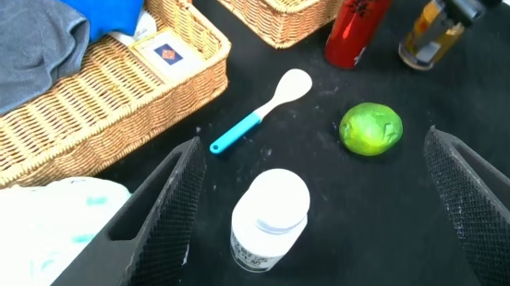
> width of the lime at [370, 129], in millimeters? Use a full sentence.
Width-wise, the lime at [370, 129] comes in at 76 mm.
